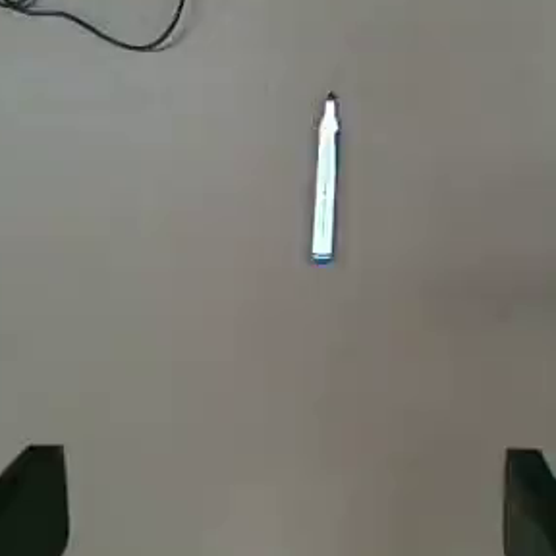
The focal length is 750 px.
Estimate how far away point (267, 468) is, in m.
0.640
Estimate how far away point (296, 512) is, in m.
0.644
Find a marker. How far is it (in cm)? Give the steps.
Pixel: (325, 178)
Opposite edges: (322, 263), (331, 93)
Size in pixels = √((331 − 322)² + (263 − 93)²) = 170 px
True size ≈ 13.7 cm
Distance = focal length × true size ÷ size in pixels = 750 × 13.7 ÷ 170 = 60.4 cm
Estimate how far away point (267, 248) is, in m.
0.619
